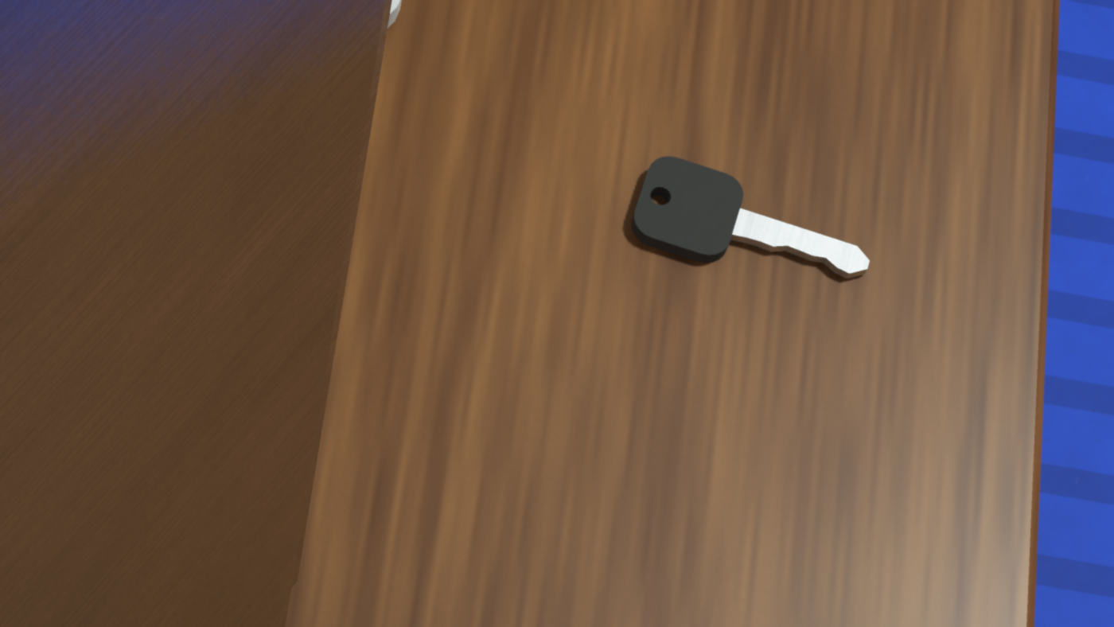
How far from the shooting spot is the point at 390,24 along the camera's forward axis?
57.1cm

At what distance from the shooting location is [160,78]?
29.5 cm

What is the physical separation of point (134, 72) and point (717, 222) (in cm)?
28.1

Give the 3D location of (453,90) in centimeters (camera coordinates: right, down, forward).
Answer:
(-2.0, -4.3, 56.9)

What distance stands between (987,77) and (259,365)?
9.40 inches

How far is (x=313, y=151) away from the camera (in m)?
0.356

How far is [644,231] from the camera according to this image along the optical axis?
1.824 ft

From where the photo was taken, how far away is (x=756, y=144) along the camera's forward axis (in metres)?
0.573

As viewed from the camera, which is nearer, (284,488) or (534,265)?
(284,488)

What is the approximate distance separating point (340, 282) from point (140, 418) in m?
0.065

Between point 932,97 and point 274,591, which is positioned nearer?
point 274,591

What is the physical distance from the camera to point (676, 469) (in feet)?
1.760

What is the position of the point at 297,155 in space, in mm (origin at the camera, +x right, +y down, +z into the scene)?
(-31, -19, 351)

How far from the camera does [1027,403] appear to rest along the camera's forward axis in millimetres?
554

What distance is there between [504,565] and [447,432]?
1.09 inches

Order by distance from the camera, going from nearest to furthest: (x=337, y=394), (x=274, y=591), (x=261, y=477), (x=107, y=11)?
(x=107, y=11) → (x=261, y=477) → (x=274, y=591) → (x=337, y=394)

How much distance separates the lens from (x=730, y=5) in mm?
588
